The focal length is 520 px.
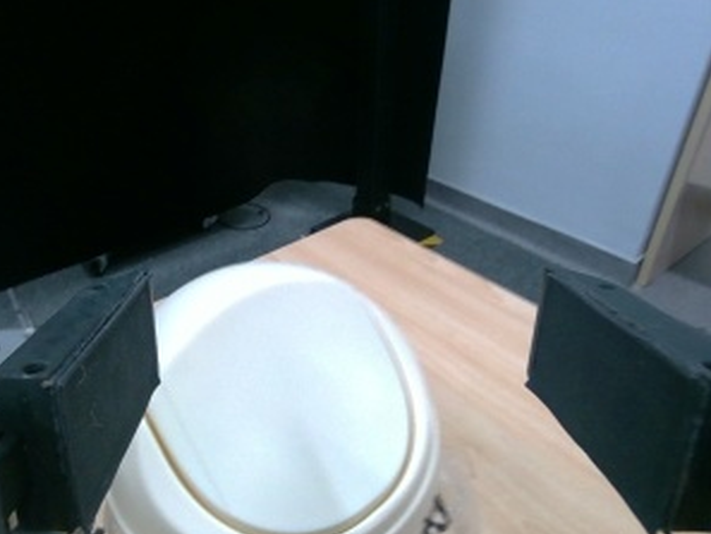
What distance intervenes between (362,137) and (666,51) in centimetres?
74.8

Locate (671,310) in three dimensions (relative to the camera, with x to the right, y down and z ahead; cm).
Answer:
(81.2, 11.2, 143.3)

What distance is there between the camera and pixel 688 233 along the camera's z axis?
5.115 ft

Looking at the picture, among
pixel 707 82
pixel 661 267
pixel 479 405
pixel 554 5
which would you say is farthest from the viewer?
pixel 661 267

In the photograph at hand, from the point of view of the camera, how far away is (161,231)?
1.468 m

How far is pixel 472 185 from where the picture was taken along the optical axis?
1.800 meters

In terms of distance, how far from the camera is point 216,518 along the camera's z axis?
0.531 ft

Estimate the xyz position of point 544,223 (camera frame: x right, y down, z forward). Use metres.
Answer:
(0.571, -0.131, 1.655)

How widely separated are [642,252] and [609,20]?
0.600 m

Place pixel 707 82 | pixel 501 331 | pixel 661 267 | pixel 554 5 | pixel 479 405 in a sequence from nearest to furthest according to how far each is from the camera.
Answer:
pixel 479 405 → pixel 501 331 → pixel 707 82 → pixel 554 5 → pixel 661 267

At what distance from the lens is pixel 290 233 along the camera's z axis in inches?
62.95

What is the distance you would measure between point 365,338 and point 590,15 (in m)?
1.401

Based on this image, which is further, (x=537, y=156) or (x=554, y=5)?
(x=537, y=156)

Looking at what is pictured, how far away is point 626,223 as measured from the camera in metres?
1.476

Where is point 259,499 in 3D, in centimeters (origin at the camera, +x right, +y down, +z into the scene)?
(-3.2, 7.6, 16.8)

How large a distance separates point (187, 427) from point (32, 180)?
1.261 metres

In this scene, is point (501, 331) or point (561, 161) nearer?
point (501, 331)

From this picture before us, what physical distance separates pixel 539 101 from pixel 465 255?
0.481 metres

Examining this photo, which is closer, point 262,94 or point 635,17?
point 635,17

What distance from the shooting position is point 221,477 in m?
0.168

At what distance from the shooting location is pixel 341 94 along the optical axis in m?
1.631

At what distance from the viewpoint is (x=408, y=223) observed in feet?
5.837

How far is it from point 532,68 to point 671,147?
405 mm
